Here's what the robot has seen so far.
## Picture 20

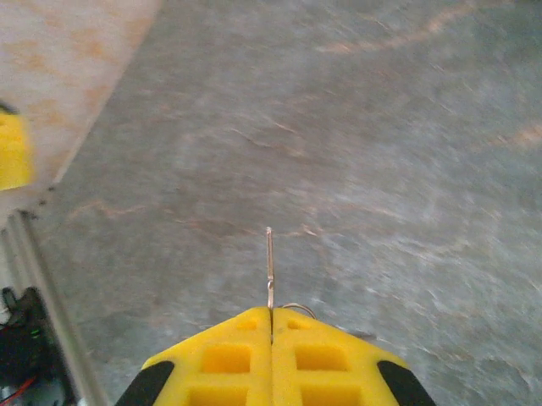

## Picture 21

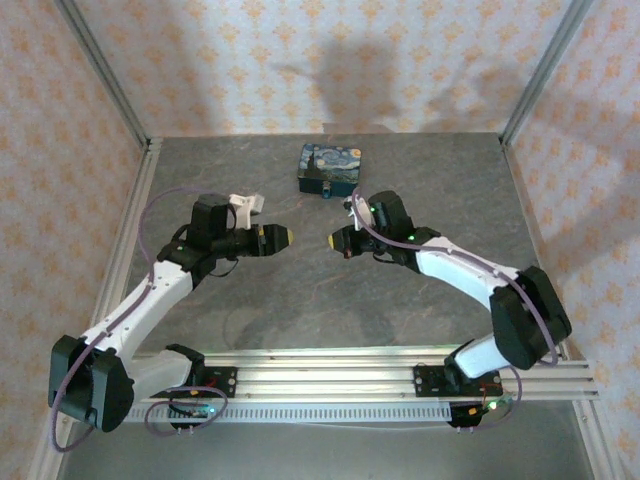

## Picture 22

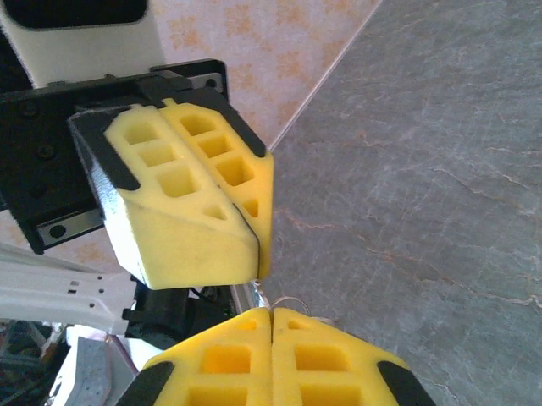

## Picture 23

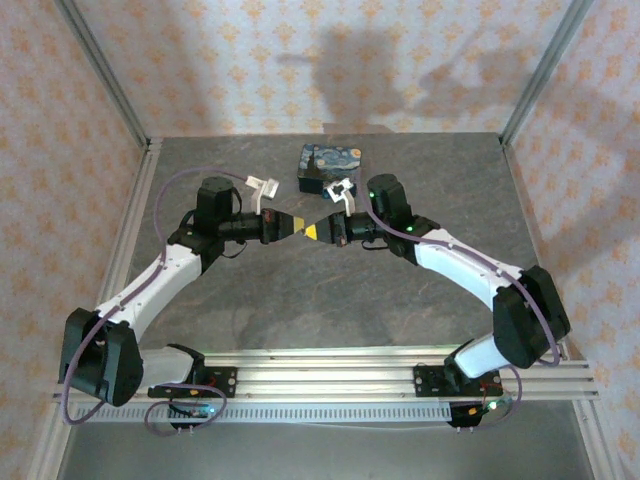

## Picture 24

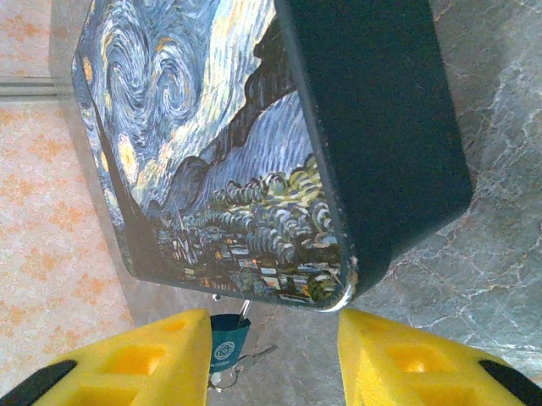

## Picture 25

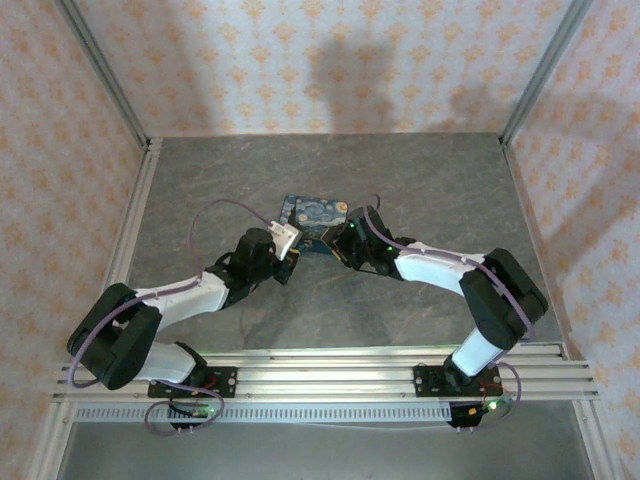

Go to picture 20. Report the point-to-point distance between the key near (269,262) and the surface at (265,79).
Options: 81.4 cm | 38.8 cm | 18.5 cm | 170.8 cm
18.5 cm

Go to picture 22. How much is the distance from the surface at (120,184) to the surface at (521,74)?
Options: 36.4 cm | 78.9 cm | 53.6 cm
36.4 cm

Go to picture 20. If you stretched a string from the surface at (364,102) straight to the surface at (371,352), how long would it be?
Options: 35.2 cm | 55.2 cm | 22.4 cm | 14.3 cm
22.4 cm

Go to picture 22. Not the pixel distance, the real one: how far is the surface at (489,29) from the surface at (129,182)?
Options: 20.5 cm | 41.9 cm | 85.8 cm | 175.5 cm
41.9 cm

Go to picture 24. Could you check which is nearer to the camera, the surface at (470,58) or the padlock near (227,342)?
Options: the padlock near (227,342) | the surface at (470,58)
the surface at (470,58)

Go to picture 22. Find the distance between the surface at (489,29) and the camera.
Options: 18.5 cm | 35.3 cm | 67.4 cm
35.3 cm

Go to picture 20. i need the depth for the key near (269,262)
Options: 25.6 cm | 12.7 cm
25.6 cm

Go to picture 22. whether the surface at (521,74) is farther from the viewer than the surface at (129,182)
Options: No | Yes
Yes

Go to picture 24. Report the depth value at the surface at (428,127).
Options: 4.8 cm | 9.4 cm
9.4 cm

